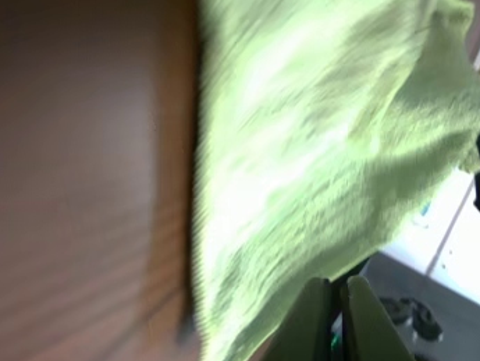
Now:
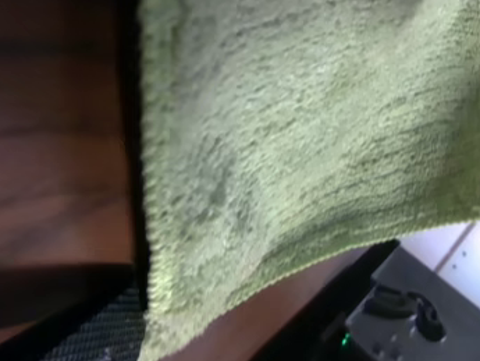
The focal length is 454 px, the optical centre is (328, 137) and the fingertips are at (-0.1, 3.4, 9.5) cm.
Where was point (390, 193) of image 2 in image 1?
[338, 242]
